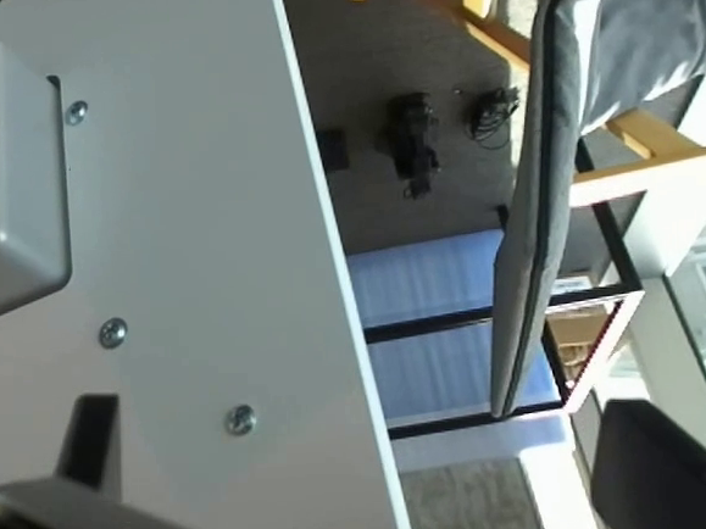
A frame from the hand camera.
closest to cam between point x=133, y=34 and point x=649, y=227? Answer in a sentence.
Point x=133, y=34 is nearer the lens.

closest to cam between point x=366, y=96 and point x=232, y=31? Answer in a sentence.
Point x=232, y=31 is nearer the lens.

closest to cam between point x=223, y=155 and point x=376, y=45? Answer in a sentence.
Point x=223, y=155 is nearer the lens.

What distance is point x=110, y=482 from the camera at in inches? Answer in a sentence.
I'd estimate 5 inches.

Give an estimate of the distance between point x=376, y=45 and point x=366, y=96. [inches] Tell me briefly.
Straight line: 7 inches.

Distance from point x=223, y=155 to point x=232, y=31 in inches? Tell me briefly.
About 2 inches.

